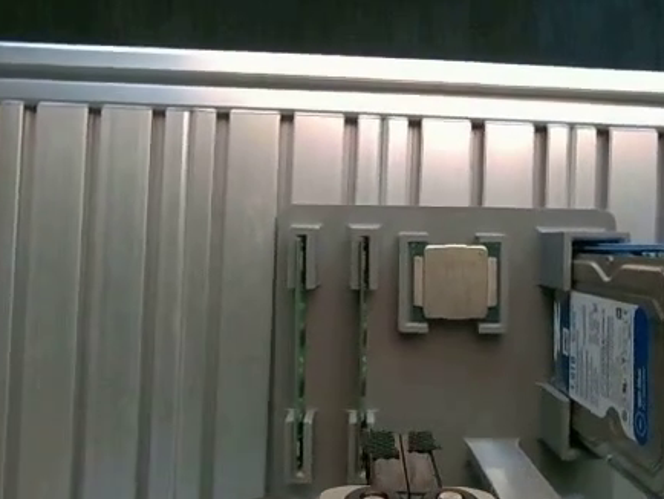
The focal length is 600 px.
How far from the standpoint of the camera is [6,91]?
379 mm

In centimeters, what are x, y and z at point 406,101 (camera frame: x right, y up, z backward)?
(4.7, 9.3, -37.3)

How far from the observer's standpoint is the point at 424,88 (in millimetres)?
374

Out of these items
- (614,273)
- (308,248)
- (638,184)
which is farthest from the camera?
(638,184)

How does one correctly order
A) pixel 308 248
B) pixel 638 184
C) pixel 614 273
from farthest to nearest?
pixel 638 184 → pixel 308 248 → pixel 614 273

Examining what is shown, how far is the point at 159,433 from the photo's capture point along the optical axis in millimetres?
378

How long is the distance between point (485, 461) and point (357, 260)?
0.133m

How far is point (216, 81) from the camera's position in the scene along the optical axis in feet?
1.237

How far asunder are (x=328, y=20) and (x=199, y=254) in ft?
3.150

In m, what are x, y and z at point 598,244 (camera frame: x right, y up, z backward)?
(0.146, 0.003, -0.320)

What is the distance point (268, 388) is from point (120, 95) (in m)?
0.202

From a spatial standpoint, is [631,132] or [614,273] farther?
[631,132]

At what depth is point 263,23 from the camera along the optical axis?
1.212 m

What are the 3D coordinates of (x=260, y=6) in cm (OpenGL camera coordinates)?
(-14.4, 49.3, -121.2)

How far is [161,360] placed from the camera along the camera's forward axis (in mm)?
378

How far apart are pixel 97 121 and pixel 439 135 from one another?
0.706 ft

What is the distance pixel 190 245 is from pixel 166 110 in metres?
0.085

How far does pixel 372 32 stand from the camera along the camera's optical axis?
1211 millimetres

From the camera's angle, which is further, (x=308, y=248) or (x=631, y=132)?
(x=631, y=132)

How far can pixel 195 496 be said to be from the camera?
377 mm

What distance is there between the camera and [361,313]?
35.2 cm

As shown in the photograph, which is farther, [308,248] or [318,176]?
[318,176]

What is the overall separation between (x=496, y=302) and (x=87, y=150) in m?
0.267
